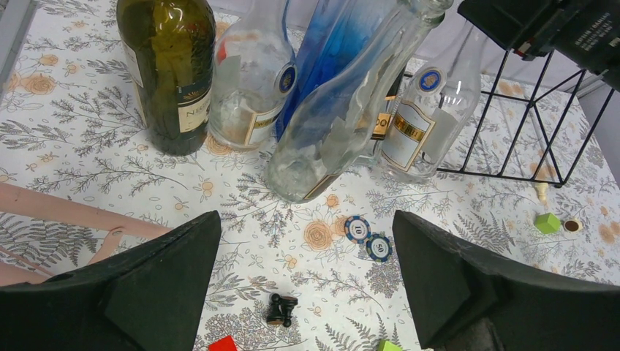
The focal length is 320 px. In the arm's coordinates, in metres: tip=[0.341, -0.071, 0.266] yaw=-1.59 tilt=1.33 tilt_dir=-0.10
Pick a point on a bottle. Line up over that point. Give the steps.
Bottle: at (167, 27)
Spot straight below the gripper: (238, 283)
Offset right in the picture ≈ -0.095 m
Offset up in the picture ≈ 0.157 m
Picture right, in the arm's axes = (cos(yaw), sin(yaw)) = (cos(-1.59), sin(-1.59)) = (-0.019, -1.000)
Picture up, in the arm's axes = (-sin(yaw), cos(yaw)) = (1.000, -0.019)
Move = offset right · picture right + offset up · picture up = -0.095 · (-0.019, -1.000) + 0.157 · (1.000, -0.019) = (0.159, 0.092) m
New position = tip + move = (0.341, -0.071) + (0.159, 0.092) = (0.500, 0.021) m
Length of the move = √(0.159² + 0.092²) = 0.184 m
Lined up before moving (within 0.02 m)? 0.184 ≥ 0.02, so no
